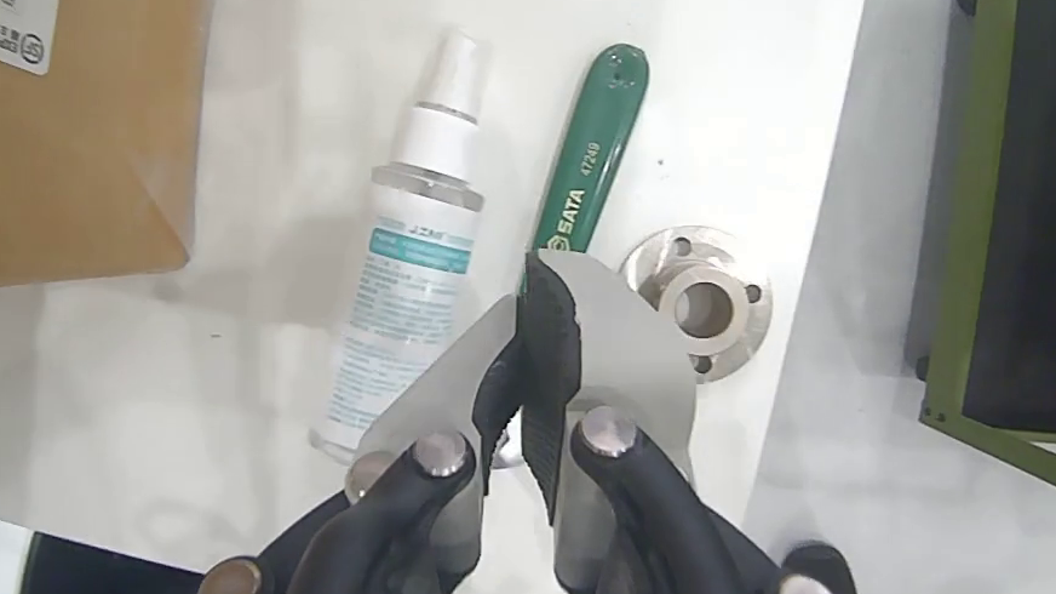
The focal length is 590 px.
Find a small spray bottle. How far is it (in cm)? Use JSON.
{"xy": [400, 323], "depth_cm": 17.9}
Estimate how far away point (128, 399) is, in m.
0.227
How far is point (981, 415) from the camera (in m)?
0.678
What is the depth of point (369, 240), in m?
0.180
